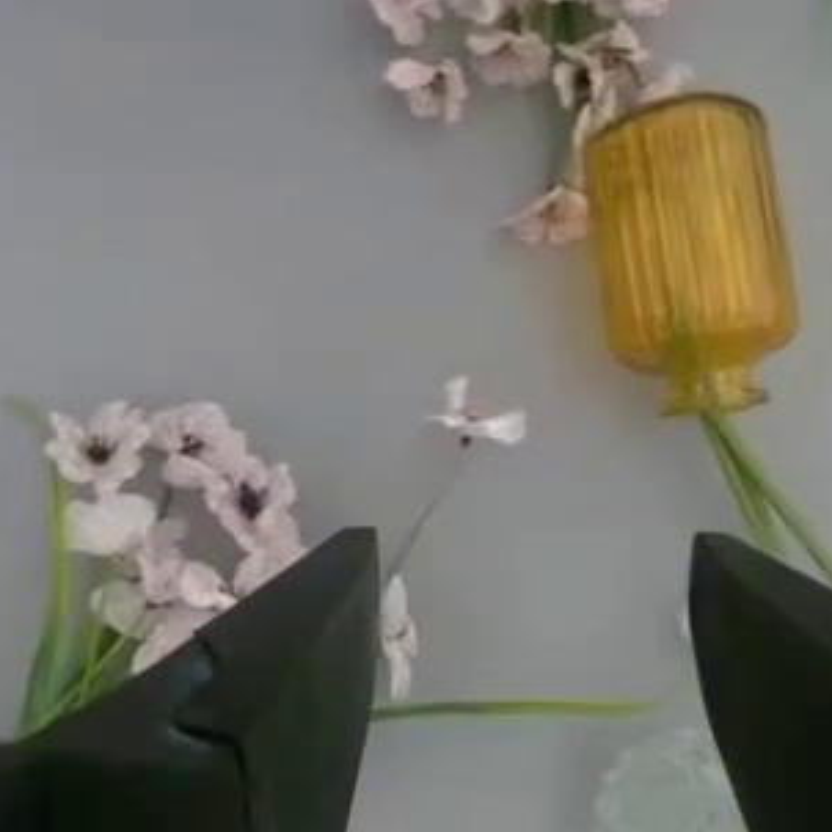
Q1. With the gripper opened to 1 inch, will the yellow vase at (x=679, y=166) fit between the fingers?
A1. no

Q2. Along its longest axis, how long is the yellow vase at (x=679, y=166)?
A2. about 3.7 inches

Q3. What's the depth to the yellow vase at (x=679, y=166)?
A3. about 10.6 inches

